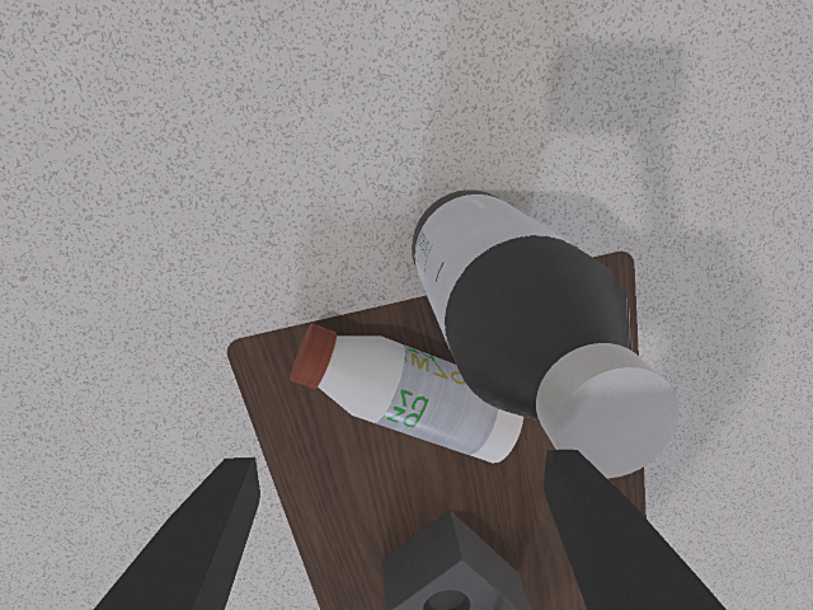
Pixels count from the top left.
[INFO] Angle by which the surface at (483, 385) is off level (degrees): 64
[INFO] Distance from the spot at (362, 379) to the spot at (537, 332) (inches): 5
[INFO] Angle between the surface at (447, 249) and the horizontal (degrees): 90
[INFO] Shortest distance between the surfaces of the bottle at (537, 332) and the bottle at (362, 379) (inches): 1
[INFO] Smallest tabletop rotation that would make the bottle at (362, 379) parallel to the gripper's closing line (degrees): 26
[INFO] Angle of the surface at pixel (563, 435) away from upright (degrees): 90
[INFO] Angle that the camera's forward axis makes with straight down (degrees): 22
